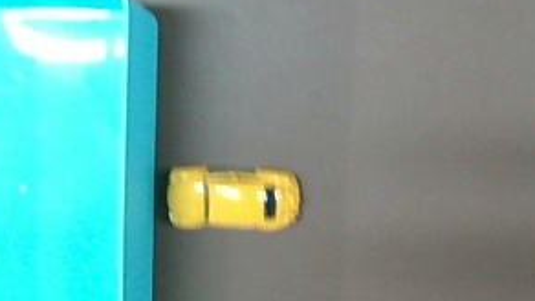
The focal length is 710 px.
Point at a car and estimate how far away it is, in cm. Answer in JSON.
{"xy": [259, 200], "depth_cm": 55.2}
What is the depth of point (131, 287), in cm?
51.8
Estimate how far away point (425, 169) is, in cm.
58.1
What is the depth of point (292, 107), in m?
0.578
